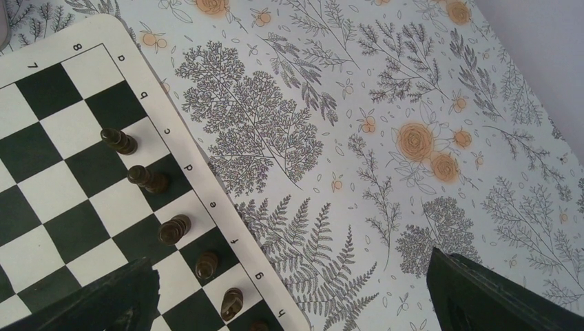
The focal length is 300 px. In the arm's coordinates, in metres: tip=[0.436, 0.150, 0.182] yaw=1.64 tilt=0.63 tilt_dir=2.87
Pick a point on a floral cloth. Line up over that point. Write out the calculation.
Floral cloth: at (378, 136)
Where the gripper would land: (257, 234)
Offset right in the picture: about 0.117 m
Offset up in the picture: about 0.092 m
Picture right, in the arm's axes = (cos(yaw), sin(yaw)) = (cos(1.64), sin(1.64)) = (-0.069, 0.998)
Picture up, in the arm's axes = (-sin(yaw), cos(yaw)) = (-0.998, -0.069)
Move = offset right * picture right + offset up * picture up = 0.117 * (-0.069, 0.998) + 0.092 * (-0.998, -0.069) = (-0.100, 0.110) m
Goal = tip + move = (0.436, 0.150) + (-0.100, 0.110) = (0.336, 0.260) m
Length of the move = sqrt((-0.100)^2 + 0.110^2) = 0.149 m
Already lined up (within 0.02 m)? 0.149 >= 0.02, so no
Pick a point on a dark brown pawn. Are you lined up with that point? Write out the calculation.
Dark brown pawn: at (207, 262)
Where the gripper would land: (257, 234)
Offset right in the picture: about -0.039 m
Offset up in the picture: about -0.017 m
Picture right, in the arm's axes = (cos(yaw), sin(yaw)) = (cos(1.64), sin(1.64)) = (-0.069, 0.998)
Picture up, in the arm's axes = (-sin(yaw), cos(yaw)) = (-0.998, -0.069)
Move = offset right * picture right + offset up * picture up = -0.039 * (-0.069, 0.998) + (-0.017) * (-0.998, -0.069) = (0.020, -0.038) m
Goal = tip + move = (0.436, 0.150) + (0.020, -0.038) = (0.456, 0.112) m
Length of the move = sqrt(0.020^2 + (-0.038)^2) = 0.043 m
Lined up (within 0.02 m)? 0.043 >= 0.02, so no
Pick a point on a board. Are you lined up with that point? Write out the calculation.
Board: at (82, 221)
Where the gripper would land: (257, 234)
Offset right in the picture: about -0.140 m
Offset up in the picture: about 0.013 m
Picture right, in the arm's axes = (cos(yaw), sin(yaw)) = (cos(1.64), sin(1.64)) = (-0.069, 0.998)
Picture up, in the arm's axes = (-sin(yaw), cos(yaw)) = (-0.998, -0.069)
Move = offset right * picture right + offset up * picture up = -0.140 * (-0.069, 0.998) + 0.013 * (-0.998, -0.069) = (-0.003, -0.141) m
Goal = tip + move = (0.436, 0.150) + (-0.003, -0.141) = (0.433, 0.009) m
Length of the move = sqrt((-0.003)^2 + (-0.141)^2) = 0.141 m
Lined up (within 0.02 m)? 0.141 >= 0.02, so no
